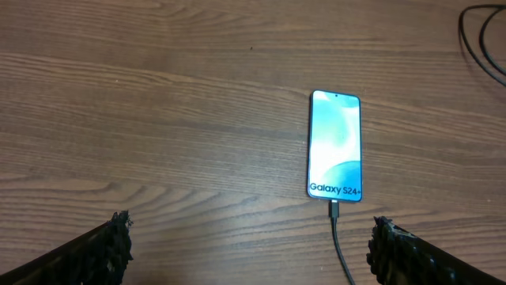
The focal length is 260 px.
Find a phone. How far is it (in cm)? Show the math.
Position in the image: (334, 161)
Endpoints: (335, 93), (335, 199)
Span in pixels = 199 - 93 = 106 px
True span ≈ 15.6 cm
Distance = focal length * true span / span in pixels = 260 * 15.6 / 106 = 38.3 cm
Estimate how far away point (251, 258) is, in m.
0.309
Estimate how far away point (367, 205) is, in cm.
34.7
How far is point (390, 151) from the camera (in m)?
0.376
